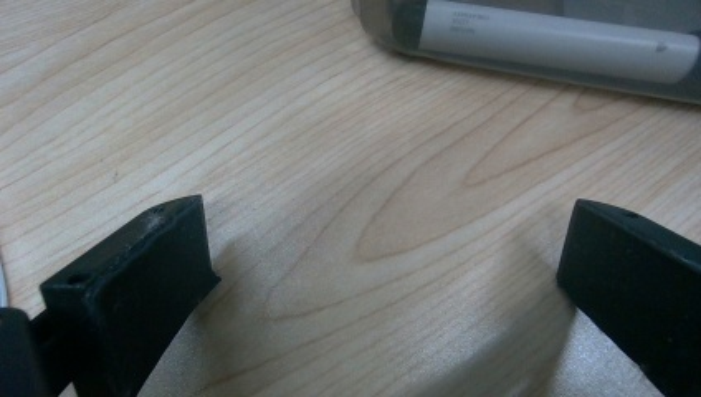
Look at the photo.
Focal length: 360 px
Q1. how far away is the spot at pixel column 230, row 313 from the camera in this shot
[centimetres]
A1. 9.5

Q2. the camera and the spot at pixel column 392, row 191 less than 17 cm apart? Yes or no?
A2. Yes.

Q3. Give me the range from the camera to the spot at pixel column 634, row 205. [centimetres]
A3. 10.7

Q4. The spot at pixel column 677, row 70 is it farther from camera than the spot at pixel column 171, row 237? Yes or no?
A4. Yes.

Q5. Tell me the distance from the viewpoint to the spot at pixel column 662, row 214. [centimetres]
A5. 10.6

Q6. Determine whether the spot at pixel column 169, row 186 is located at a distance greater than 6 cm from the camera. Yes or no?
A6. Yes.

